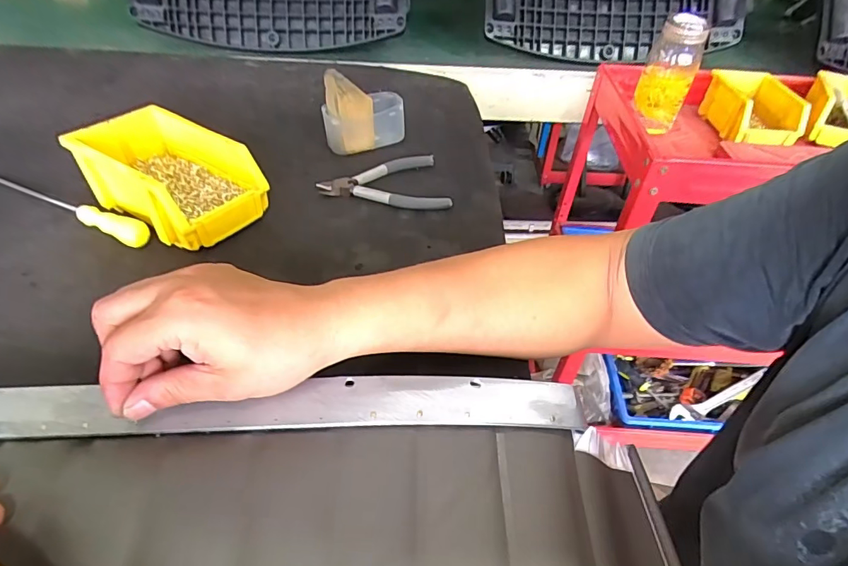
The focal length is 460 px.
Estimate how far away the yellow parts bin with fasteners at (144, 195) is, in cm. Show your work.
Edge pixels: (64, 133), (257, 220)
Actual size ≈ 20.6 cm
Apparent size = √((257 - 64)² + (220 - 133)²) = 212 px
Depth = focal length × actual size / apparent size = 460 × 20.6 / 212 = 44.7 cm
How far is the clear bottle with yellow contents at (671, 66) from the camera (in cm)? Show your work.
Edge pixels: (699, 15), (647, 131)
Actual size ≈ 20.9 cm
Apparent size = √((699 - 647)² + (131 - 15)²) = 127 px
Depth = focal length × actual size / apparent size = 460 × 20.9 / 127 = 75.7 cm
